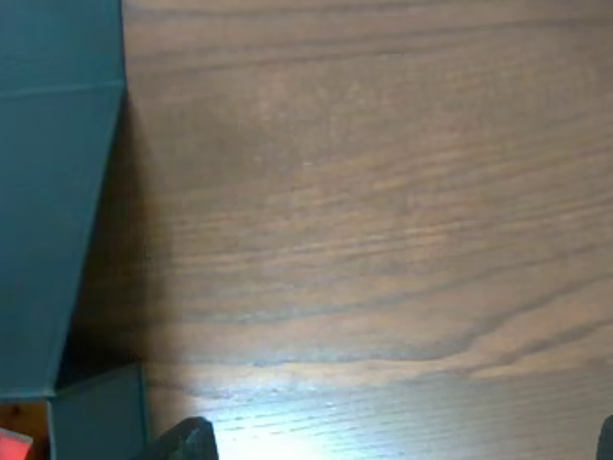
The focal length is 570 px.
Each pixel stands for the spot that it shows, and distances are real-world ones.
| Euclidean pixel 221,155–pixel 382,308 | 5.1 inches |
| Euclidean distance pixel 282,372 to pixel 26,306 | 5.3 inches |
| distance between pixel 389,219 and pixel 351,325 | 2.6 inches |
